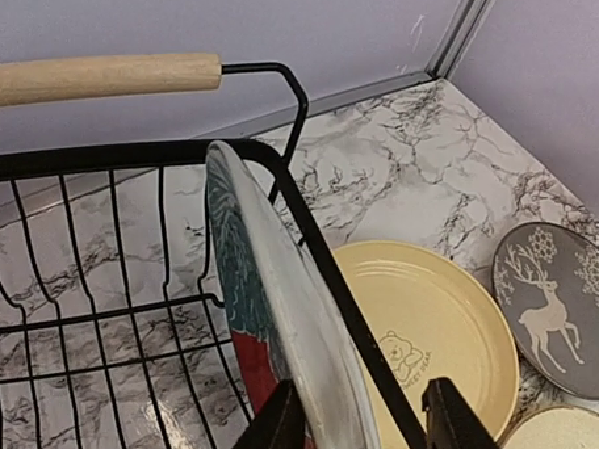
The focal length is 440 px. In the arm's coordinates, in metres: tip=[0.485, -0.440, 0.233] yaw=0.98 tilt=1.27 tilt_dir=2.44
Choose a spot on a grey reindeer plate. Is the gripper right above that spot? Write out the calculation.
Grey reindeer plate: pixel (570, 309)
Spot straight below the gripper: below the image
Error right in the image: about 0.303 m
Error up in the image: about 0.175 m
Image right, in the arm's axes = (cos(yaw), sin(yaw)) = (cos(0.98), sin(0.98)) = (0.557, 0.830)
Image up, in the arm's axes = (-sin(yaw), cos(yaw)) = (-0.830, 0.557)
Move = error right * image right + error up * image up = 0.303 * (0.557, 0.830) + 0.175 * (-0.830, 0.557) = (0.024, 0.349) m
Goal = tip + move = (0.485, -0.440) + (0.024, 0.349) = (0.509, -0.091) m
Distance to move = sqrt(0.024^2 + 0.349^2) = 0.350 m
Lined up (within 0.02 m)? 0.350 >= 0.02, so no
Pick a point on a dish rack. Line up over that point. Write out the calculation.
Dish rack: pixel (16, 319)
Spot straight below the gripper: below the image
Error right in the image: about -0.193 m
Error up in the image: about 0.074 m
Image right, in the arm's axes = (cos(yaw), sin(yaw)) = (cos(0.98), sin(0.98)) = (0.557, 0.830)
Image up, in the arm's axes = (-sin(yaw), cos(yaw)) = (-0.830, 0.557)
Move = error right * image right + error up * image up = -0.193 * (0.557, 0.830) + 0.074 * (-0.830, 0.557) = (-0.169, -0.119) m
Goal = tip + move = (0.485, -0.440) + (-0.169, -0.119) = (0.316, -0.559) m
Distance to move = sqrt((-0.169)^2 + (-0.119)^2) = 0.207 m
Lined up before the move (within 0.02 m)? 0.207 >= 0.02, so no
